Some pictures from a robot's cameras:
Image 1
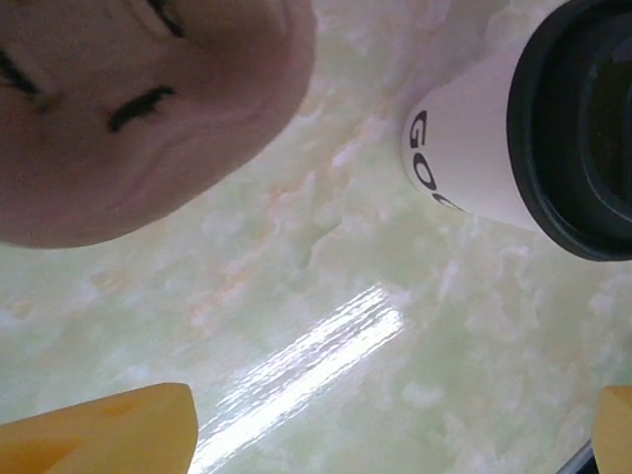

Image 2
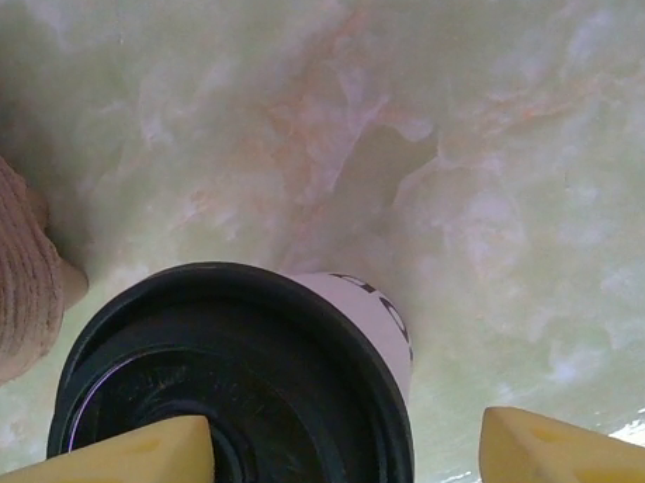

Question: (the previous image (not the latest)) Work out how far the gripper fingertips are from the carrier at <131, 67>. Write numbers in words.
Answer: Thirteen centimetres.

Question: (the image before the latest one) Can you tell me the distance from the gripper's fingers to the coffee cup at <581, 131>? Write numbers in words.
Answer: Nine centimetres.

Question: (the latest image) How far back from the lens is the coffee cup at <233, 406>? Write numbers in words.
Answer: Eleven centimetres.

